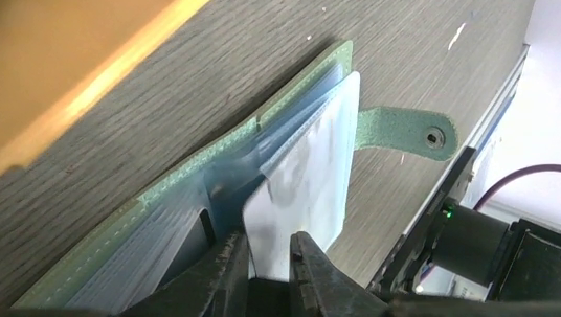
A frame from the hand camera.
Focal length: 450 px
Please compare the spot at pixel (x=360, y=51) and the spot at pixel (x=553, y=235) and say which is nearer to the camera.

the spot at pixel (x=360, y=51)

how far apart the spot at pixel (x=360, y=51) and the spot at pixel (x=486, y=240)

0.273 metres

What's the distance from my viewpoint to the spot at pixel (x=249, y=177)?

0.139 metres

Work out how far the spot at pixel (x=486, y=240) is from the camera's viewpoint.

0.394 metres

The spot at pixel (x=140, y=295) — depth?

0.117 metres

